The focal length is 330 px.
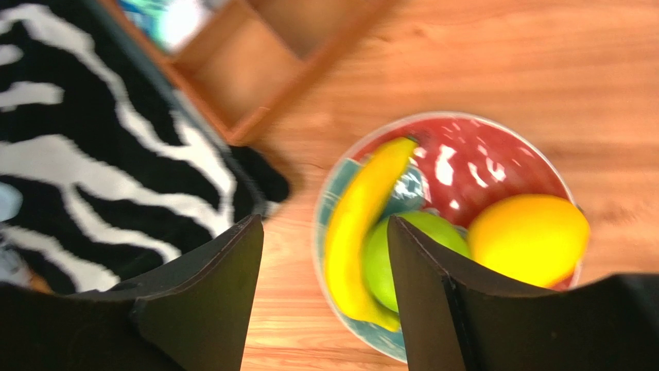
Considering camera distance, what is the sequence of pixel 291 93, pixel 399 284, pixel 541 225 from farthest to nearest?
pixel 291 93 > pixel 541 225 > pixel 399 284

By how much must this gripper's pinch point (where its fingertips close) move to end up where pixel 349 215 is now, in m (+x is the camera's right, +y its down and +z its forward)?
(0.020, 0.007, 0.112)

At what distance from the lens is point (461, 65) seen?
0.294m

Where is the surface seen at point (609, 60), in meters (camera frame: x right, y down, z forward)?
(0.240, -0.105, 0.278)

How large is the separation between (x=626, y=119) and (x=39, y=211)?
21.11 inches

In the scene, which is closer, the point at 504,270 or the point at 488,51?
the point at 504,270

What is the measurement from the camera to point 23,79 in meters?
0.314

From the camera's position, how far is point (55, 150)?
31.2cm

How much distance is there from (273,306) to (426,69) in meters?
0.269

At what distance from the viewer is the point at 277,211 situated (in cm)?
32.4

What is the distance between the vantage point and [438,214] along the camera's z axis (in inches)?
11.55

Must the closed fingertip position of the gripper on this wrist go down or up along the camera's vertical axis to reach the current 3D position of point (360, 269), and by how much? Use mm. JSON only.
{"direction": "down", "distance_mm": 50}

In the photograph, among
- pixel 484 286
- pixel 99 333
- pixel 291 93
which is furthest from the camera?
pixel 291 93

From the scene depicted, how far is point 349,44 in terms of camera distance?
288mm

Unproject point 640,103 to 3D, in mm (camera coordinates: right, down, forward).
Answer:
(265, -68, 276)

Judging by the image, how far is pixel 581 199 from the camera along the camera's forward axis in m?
0.286

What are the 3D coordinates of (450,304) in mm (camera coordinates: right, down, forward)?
(27, 26, 70)

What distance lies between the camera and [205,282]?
0.263 ft

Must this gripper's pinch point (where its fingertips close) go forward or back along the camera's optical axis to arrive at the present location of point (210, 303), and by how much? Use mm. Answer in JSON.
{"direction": "back", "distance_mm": 67}

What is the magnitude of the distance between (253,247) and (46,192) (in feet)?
0.988

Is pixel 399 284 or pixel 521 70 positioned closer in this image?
pixel 399 284

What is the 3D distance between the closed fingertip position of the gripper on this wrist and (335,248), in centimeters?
11.9

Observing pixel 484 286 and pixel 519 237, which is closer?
pixel 484 286

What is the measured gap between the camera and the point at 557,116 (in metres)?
0.285

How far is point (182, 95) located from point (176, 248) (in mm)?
140

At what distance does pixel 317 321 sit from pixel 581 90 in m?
0.315

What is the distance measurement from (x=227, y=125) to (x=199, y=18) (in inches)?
3.55
